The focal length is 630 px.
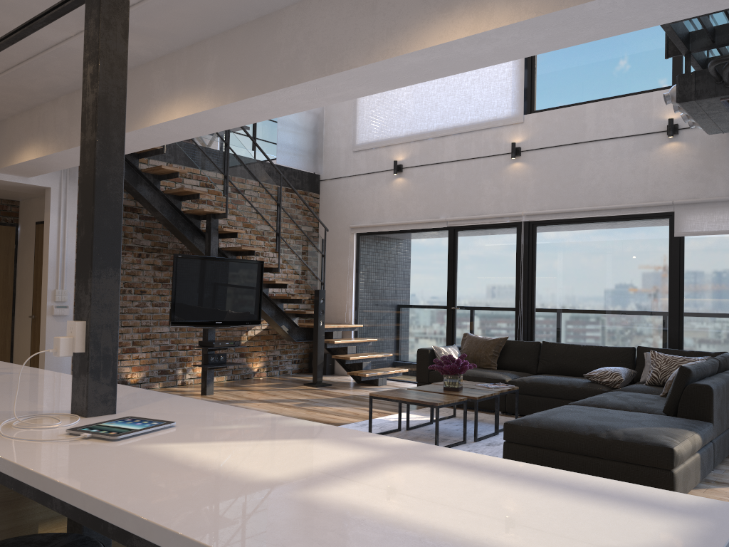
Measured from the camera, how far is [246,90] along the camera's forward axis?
11.8ft

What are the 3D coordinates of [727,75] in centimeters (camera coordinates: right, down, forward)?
(226, -129, 393)

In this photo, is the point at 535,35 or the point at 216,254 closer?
the point at 535,35

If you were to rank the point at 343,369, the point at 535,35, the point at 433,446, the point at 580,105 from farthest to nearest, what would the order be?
the point at 343,369
the point at 580,105
the point at 535,35
the point at 433,446

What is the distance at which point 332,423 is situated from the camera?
5531 mm

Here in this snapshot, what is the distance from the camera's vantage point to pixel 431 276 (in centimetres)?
824

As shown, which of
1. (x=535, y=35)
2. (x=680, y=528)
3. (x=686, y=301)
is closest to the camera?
(x=680, y=528)

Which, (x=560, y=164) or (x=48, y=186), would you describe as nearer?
(x=48, y=186)

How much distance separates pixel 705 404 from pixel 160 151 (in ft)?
17.2

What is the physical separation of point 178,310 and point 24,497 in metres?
4.60

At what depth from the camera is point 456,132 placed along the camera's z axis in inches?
314

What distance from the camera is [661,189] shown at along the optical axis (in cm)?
643

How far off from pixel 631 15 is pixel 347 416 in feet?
14.1

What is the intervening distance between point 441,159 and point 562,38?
17.9ft

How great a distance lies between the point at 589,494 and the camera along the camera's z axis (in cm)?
127

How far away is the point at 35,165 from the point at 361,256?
4.49m

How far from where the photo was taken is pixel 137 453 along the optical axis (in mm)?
1517

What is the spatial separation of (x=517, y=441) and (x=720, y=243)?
3.65 meters

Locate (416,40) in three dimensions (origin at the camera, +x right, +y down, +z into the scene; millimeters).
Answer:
(237, -1098, 2862)

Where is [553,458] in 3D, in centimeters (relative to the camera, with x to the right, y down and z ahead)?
(112, 104, 374)

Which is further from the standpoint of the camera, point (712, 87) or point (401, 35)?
point (712, 87)

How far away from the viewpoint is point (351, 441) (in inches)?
66.5

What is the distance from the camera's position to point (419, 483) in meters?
1.32
